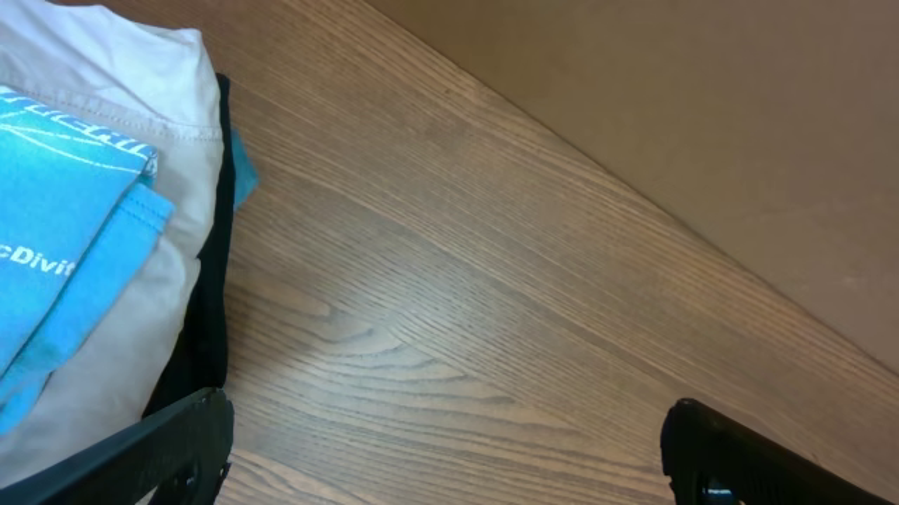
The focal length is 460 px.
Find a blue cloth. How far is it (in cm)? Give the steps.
Location: (122, 246)
Edges: (58, 300), (94, 324)
Apparent span = sqrt((94 - 58)^2 + (324 - 300)^2) = 43 px
True span ≈ 1.9 cm
Distance from the camera = focal length * true span / apparent span = 460 * 1.9 / 43 = 20.3 cm
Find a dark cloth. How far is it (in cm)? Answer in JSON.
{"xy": [194, 371], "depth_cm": 28.2}
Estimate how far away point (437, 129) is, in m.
0.420
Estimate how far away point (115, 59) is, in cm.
21.3
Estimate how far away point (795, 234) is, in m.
0.449
